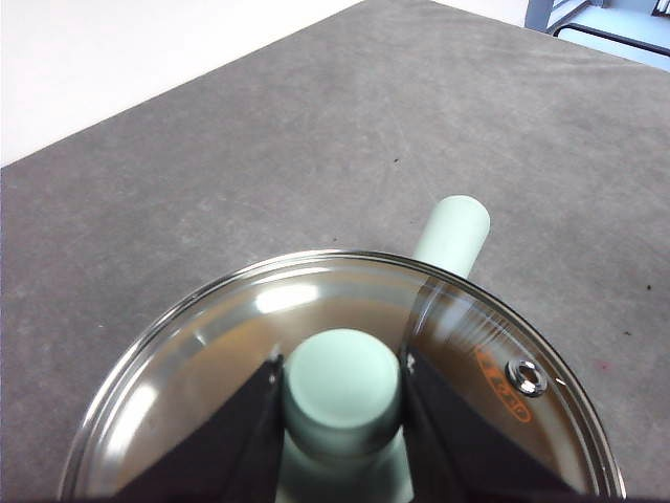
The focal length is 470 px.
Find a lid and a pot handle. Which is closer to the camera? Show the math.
Lid: pixel (209, 347), depth ~ 16.6 cm
Pot handle: pixel (453, 232), depth ~ 24.2 cm
Comparison: 16.6 < 24.2
Answer: lid
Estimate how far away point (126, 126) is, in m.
0.507
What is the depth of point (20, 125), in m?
0.461
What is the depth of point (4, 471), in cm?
27.2
